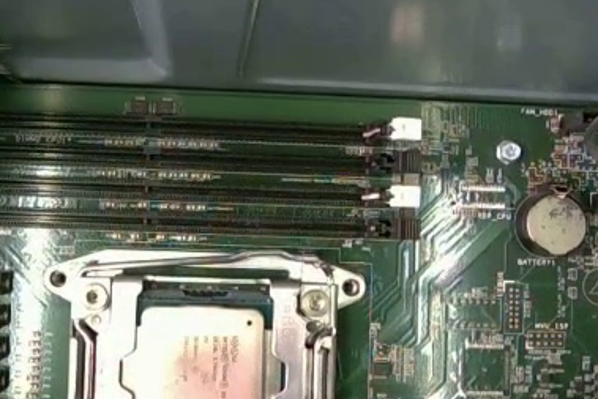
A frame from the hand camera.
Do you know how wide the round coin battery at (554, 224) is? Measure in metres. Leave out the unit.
0.023
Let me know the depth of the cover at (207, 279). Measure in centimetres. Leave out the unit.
19.6
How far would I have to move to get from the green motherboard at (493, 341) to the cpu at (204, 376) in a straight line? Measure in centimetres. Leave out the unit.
9.6
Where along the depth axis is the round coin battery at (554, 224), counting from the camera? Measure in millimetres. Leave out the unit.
202
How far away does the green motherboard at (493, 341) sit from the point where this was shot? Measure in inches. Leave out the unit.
8.1
